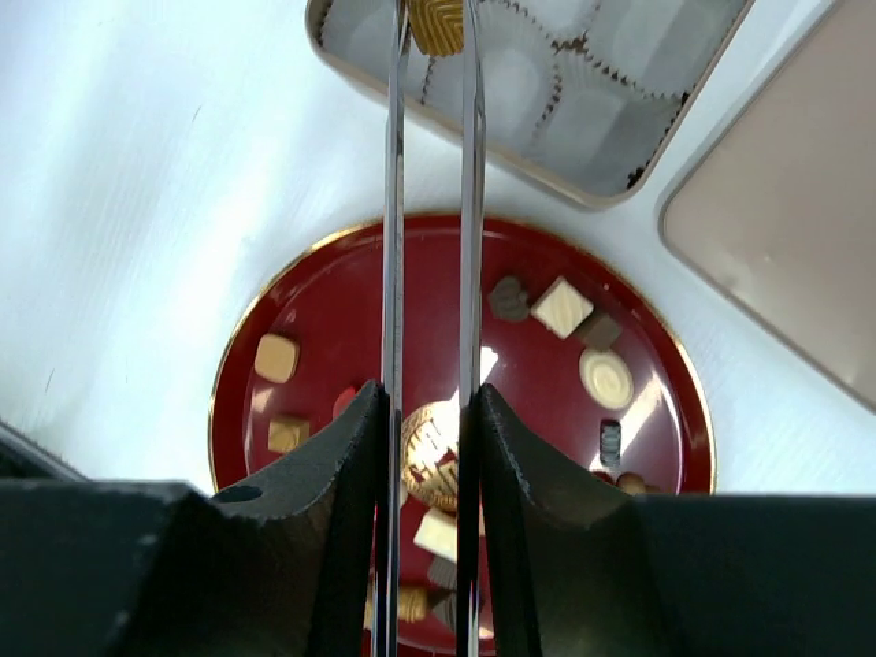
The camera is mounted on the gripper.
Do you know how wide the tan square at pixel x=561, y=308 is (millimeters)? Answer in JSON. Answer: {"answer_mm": 25}
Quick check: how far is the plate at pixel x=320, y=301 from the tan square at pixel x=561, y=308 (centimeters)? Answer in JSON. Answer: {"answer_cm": 14.6}
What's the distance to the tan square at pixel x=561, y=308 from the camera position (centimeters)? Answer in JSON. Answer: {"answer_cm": 29.6}
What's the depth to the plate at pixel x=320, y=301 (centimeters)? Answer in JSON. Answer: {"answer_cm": 33.3}
